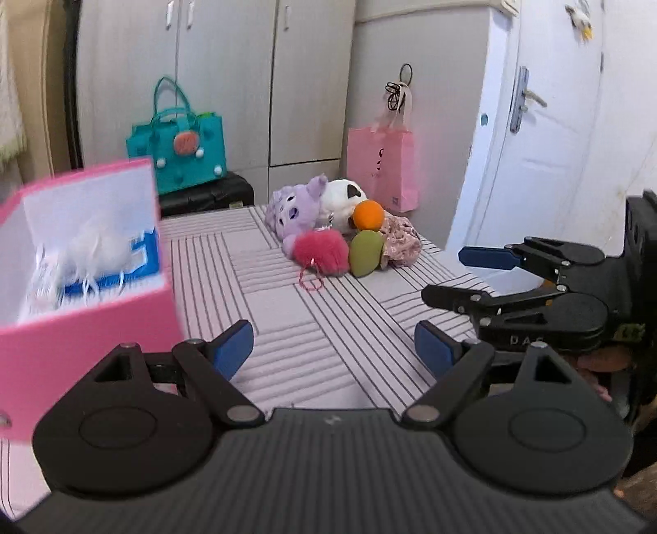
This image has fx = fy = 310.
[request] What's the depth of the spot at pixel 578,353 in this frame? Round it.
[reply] Approximately 12 cm
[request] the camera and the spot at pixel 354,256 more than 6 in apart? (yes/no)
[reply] Yes
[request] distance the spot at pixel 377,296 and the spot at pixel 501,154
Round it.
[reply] Approximately 78 cm
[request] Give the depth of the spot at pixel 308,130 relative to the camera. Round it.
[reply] Approximately 118 cm
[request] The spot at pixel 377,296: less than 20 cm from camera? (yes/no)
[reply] No
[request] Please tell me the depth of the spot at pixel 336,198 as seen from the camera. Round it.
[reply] Approximately 39 cm
